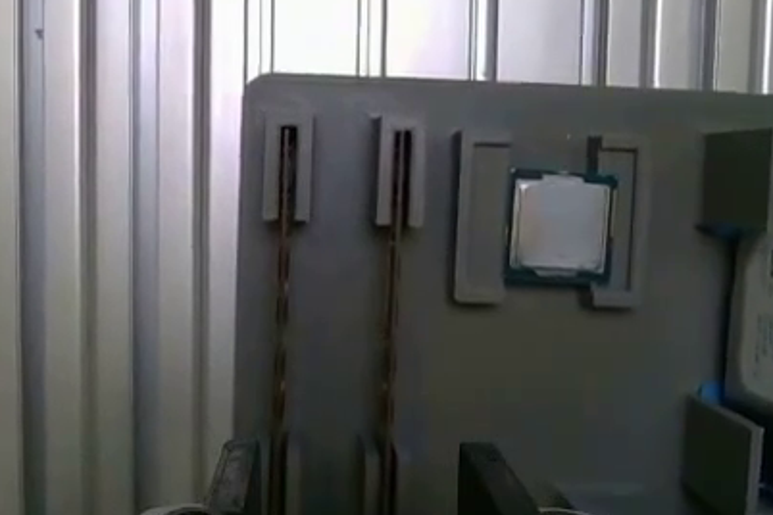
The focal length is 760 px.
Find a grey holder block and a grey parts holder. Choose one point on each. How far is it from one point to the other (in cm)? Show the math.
Grey holder block: pixel (620, 156), depth ≈ 25.1 cm
Grey parts holder: pixel (577, 377), depth ≈ 26.4 cm
Gap in the image plane ≈ 7.6 cm
Depth gap = 26.4 - 25.1 = 1.3 cm
Distance = sqrt(gap in the image plane^2 + depth gap^2) = sqrt(7.6^2 + 1.3^2) = 7.7 cm
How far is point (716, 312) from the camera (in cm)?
26.4
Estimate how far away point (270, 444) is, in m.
0.260
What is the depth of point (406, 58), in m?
0.262
